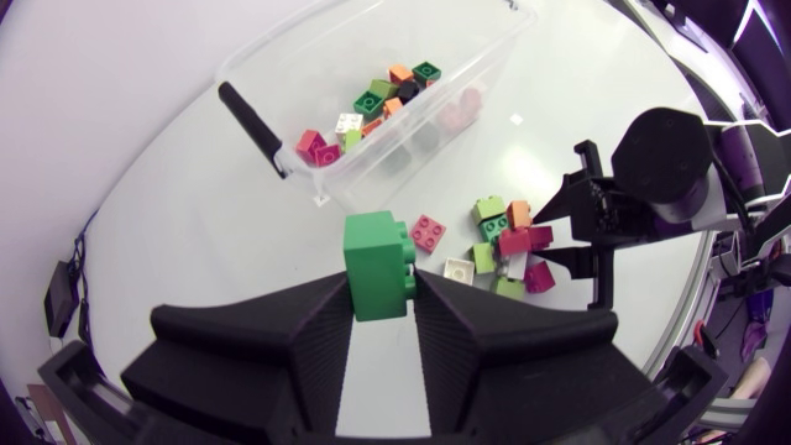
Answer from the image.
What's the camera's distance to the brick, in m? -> 0.096
